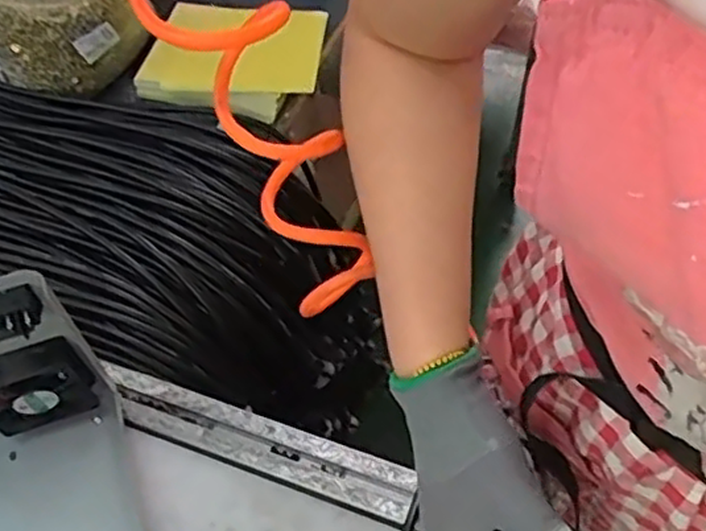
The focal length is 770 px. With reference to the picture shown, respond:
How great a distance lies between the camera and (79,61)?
2.569 ft

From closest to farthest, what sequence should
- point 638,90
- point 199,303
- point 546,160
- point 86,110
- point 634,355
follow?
point 638,90
point 546,160
point 634,355
point 199,303
point 86,110

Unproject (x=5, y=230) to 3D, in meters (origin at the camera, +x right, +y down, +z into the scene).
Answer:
(-0.296, -0.029, 0.669)

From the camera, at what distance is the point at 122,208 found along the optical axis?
684 millimetres

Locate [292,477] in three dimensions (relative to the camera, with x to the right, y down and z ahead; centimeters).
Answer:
(-4.6, 16.1, 57.7)

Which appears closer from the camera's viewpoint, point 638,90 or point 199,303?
point 638,90

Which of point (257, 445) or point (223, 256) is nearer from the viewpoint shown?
point (257, 445)

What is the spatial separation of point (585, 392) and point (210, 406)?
31.3 cm

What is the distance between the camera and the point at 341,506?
0.562 meters

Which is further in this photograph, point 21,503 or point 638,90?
point 21,503

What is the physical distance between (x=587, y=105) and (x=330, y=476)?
415 mm

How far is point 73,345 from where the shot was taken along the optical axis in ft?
1.802

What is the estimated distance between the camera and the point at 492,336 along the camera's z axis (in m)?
0.490

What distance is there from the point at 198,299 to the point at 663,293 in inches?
20.83

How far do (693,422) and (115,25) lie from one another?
2.241 feet

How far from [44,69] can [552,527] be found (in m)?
0.654

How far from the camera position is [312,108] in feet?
2.791

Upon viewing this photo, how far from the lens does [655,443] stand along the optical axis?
0.372 meters

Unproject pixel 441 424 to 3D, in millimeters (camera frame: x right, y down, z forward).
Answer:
(46, 83, 396)

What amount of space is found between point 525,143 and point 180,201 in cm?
49.1

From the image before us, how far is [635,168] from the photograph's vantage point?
222 mm

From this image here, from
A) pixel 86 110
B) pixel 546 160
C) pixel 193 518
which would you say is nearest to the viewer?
pixel 546 160

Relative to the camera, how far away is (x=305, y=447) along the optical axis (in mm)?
588
